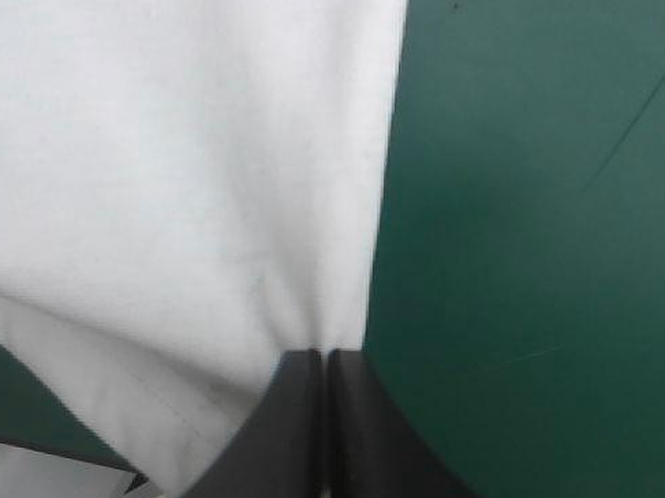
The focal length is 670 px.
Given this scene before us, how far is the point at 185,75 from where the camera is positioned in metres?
0.154

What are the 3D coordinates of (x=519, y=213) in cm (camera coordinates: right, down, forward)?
(4.9, -0.9, 17.9)

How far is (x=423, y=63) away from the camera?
16.8 cm

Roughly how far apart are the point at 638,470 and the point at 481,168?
0.101 m

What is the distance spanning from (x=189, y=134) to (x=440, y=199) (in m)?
0.067

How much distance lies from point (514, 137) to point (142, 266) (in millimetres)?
98

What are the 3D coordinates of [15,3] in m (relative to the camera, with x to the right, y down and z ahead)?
(-0.072, -0.056, 0.152)

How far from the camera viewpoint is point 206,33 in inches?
5.94

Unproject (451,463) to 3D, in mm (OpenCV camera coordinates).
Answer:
(34, 62, 201)

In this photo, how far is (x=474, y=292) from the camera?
0.609 ft

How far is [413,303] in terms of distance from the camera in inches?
7.35

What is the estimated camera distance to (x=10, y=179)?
0.153 m

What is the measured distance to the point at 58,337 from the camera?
0.158 metres

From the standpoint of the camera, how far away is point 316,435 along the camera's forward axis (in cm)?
10.1

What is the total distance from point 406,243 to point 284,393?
8.8 cm

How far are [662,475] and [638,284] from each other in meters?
0.060

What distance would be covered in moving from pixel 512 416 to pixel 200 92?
0.124m

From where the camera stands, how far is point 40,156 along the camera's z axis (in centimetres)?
15.4
